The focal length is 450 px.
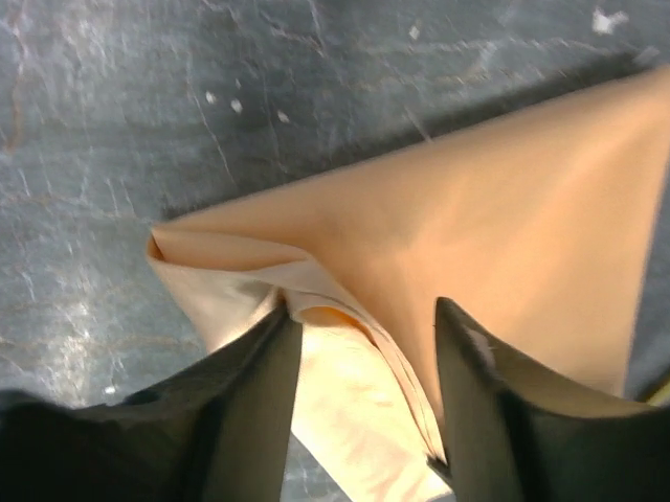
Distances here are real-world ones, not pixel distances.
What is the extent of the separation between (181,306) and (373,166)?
8.2 centimetres

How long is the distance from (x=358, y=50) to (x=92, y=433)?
4.64 inches

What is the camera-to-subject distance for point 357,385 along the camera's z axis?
0.20 meters

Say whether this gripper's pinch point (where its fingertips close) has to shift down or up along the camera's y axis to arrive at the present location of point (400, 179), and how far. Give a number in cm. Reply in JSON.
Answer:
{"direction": "up", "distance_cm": 4.3}

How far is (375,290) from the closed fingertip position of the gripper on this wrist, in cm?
2.5

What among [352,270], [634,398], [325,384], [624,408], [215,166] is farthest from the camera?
[634,398]

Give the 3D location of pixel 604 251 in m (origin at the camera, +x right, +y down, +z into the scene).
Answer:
(0.122, 0.000, 0.194)

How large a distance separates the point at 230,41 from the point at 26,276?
102 millimetres

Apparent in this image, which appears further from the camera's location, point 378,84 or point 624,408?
point 378,84

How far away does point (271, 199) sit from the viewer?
0.490 feet

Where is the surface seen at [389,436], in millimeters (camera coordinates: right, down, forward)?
(29, 96, 231)

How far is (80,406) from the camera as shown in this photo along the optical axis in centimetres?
19.4

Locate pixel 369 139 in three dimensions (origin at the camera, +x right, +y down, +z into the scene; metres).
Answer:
(0.011, -0.036, 0.147)

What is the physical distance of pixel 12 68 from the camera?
0.391 feet

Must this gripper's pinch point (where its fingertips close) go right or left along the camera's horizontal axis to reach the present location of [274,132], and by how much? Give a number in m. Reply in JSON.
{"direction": "left", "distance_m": 0.029}

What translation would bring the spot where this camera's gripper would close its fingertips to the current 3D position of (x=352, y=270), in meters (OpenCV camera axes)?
(-0.004, -0.012, 0.017)

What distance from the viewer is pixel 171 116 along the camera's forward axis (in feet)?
0.43

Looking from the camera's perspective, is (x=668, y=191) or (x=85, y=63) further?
(x=668, y=191)

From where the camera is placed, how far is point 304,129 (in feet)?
0.46

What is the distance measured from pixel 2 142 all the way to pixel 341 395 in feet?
0.49

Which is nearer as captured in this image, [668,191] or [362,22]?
[362,22]

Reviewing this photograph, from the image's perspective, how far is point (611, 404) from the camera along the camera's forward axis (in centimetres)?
6.4

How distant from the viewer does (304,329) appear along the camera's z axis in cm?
15.5

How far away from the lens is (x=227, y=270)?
0.473 ft

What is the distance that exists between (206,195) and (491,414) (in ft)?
0.36

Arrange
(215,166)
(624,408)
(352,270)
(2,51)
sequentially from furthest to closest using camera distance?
(352,270)
(215,166)
(2,51)
(624,408)
